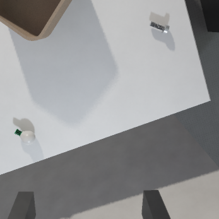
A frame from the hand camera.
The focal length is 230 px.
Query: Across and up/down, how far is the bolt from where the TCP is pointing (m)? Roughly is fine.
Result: right by 0.12 / up by 0.09
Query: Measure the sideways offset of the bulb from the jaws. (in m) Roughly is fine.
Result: left by 0.12
